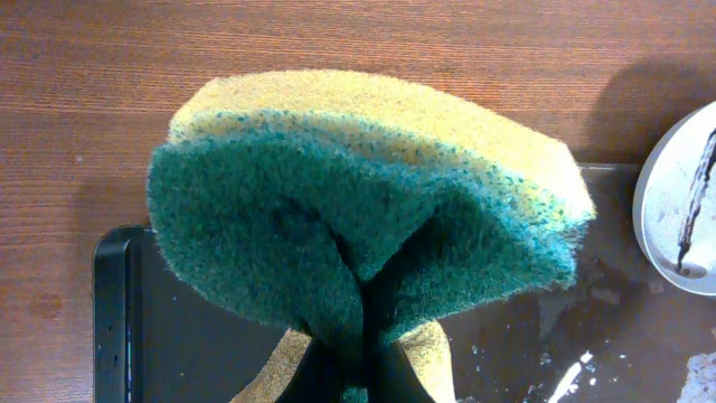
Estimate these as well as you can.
the spot at (332, 373) observed depth: 0.065 m
the spot at (176, 371) observed depth: 0.304 m
the spot at (107, 355) observed depth: 0.270 m
the spot at (657, 232) observed depth: 0.345 m
the spot at (20, 29) observed depth: 0.286 m
the spot at (88, 262) observed depth: 0.296 m
the spot at (130, 183) z-depth: 0.298 m
